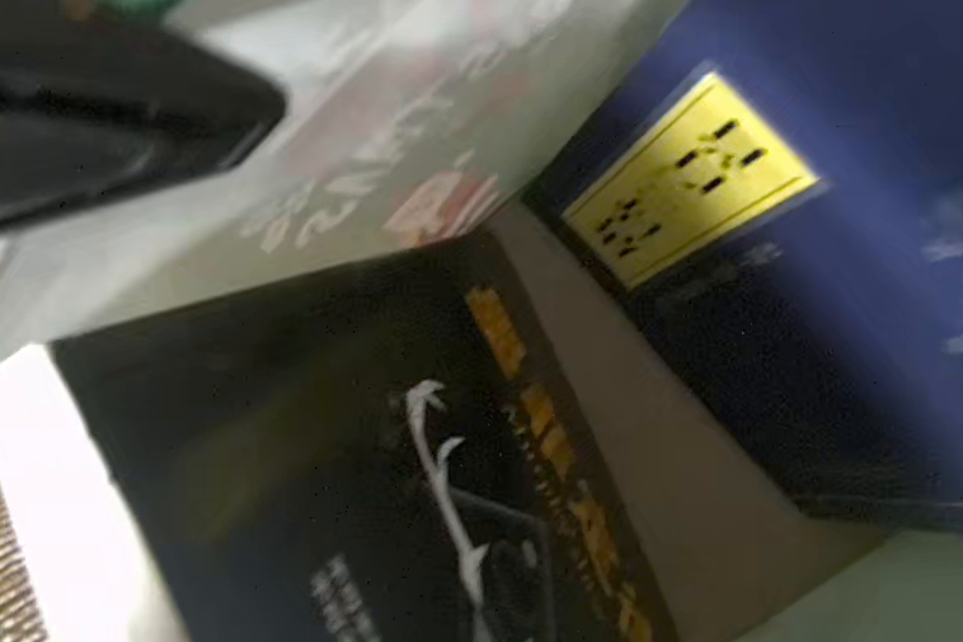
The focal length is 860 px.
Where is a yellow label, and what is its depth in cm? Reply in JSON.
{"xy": [709, 170], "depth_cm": 19.7}
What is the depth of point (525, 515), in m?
0.207
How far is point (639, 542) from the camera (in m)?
0.282
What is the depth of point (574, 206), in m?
0.251
